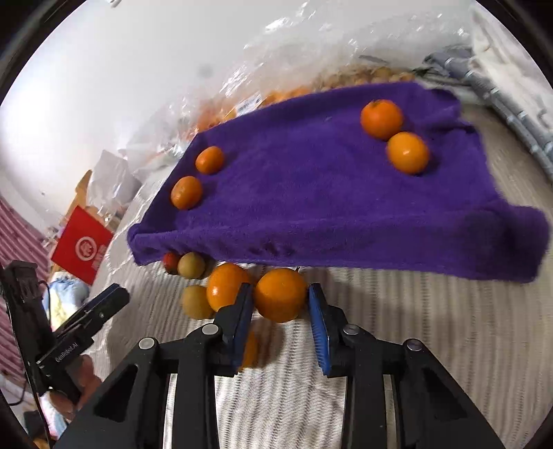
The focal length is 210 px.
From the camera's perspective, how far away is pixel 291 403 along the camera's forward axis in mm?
95

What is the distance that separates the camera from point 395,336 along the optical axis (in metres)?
0.096

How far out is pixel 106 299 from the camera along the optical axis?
5.65 inches

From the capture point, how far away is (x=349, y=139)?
192 millimetres

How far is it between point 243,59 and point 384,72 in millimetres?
253

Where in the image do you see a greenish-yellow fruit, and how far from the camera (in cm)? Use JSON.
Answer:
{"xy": [196, 301], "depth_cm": 14.1}

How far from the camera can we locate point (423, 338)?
87 millimetres

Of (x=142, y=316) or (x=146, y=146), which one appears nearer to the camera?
(x=142, y=316)

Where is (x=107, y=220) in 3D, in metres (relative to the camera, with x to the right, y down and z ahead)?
(-0.490, -0.041, 0.455)

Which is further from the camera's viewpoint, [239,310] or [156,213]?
[156,213]

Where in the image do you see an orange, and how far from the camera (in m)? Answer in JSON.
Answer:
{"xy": [281, 294], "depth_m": 0.105}

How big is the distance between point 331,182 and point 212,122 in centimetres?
29.6

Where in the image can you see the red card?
[82, 247]

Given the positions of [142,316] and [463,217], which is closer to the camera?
[463,217]

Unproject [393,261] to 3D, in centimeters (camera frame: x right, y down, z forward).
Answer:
(6.7, 1.6, 11.3)

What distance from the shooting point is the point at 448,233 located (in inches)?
3.26

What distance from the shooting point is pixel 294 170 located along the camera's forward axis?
19.9 centimetres

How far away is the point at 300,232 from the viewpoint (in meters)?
0.117

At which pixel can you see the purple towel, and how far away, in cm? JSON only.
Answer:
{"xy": [328, 193], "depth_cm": 16.5}

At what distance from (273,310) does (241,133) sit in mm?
258

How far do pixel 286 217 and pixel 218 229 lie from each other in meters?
0.055
